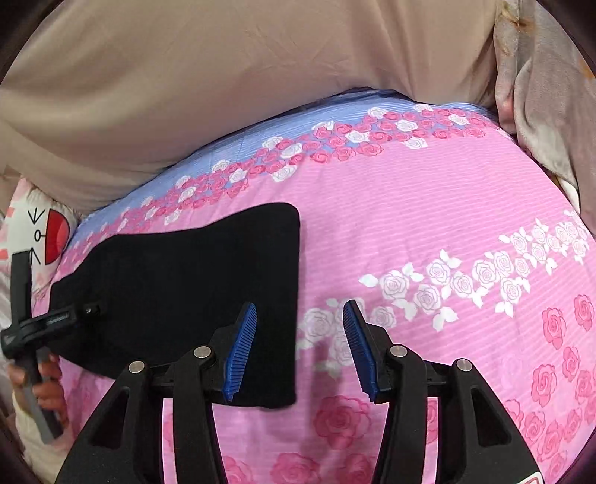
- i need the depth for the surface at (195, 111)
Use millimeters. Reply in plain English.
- In this image, the depth of the surface at (195, 111) is roughly 316 mm.
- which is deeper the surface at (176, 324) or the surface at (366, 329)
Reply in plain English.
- From the camera's viewpoint, the farther of the surface at (176, 324) and the surface at (366, 329) is the surface at (176, 324).
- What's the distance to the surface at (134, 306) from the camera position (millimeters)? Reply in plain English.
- Measured from the camera, the surface at (134, 306) is 213 mm away.
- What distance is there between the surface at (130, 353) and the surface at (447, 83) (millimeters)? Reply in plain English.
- As the crow flies, the surface at (130, 353) to the surface at (447, 83) is 641 mm.
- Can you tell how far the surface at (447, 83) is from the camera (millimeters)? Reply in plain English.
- The depth of the surface at (447, 83) is 280 mm.
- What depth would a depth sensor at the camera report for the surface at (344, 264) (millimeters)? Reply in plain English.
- The z-distance from the camera to the surface at (344, 264) is 190 mm.
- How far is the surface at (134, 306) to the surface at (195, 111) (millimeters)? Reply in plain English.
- The segment joining the surface at (134, 306) and the surface at (195, 111) has a length of 327 mm.
